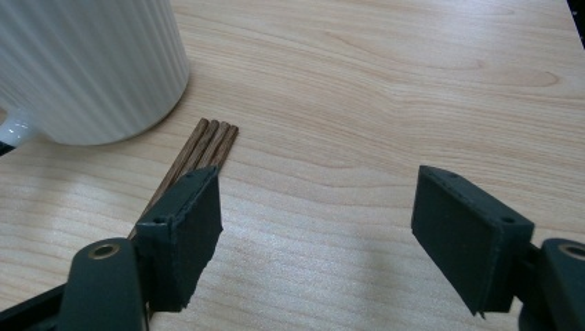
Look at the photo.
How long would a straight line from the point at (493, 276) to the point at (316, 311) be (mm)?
Roughly 65 millimeters.
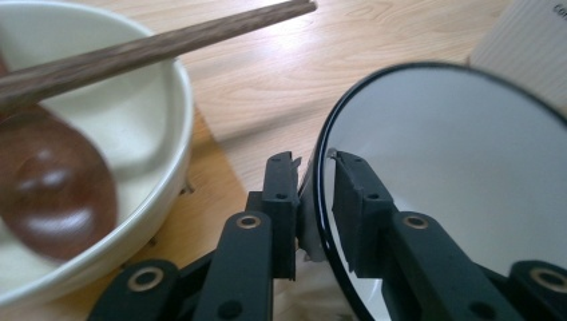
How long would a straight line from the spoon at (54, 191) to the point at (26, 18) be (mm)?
Roughly 74 millimeters.
